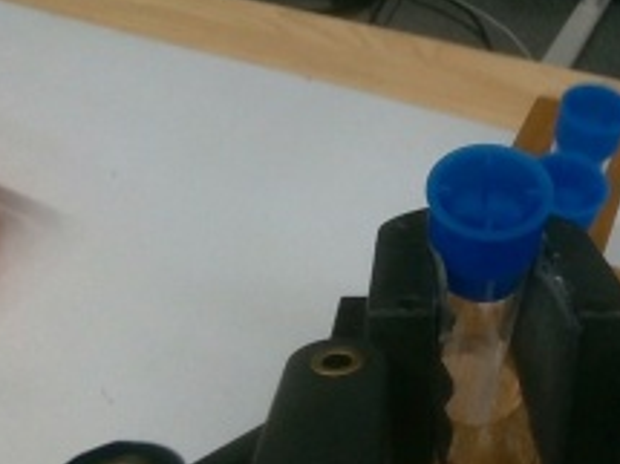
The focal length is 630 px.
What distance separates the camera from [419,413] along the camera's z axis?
0.240 ft

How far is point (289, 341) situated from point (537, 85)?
0.233 metres

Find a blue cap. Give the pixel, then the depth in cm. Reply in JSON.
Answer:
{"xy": [488, 217], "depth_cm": 7.5}

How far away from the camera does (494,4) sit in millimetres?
1622

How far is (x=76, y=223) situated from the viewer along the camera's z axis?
30.8cm

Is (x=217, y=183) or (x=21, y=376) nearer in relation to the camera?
(x=21, y=376)

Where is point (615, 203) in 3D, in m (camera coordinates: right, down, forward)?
(0.082, -0.008, 0.158)

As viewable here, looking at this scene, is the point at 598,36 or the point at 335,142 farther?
the point at 598,36

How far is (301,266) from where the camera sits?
10.67 inches

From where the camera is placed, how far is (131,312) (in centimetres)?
26.8

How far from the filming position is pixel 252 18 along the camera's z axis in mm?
460

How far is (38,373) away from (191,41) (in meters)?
0.267

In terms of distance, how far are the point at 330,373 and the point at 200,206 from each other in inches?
9.74

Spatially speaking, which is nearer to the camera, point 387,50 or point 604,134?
point 604,134

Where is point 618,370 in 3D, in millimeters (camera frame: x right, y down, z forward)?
(36, 16, 69)

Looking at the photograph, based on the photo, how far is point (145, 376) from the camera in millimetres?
246

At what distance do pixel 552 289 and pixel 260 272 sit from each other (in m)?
0.204

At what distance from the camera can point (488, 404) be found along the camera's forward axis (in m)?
0.095
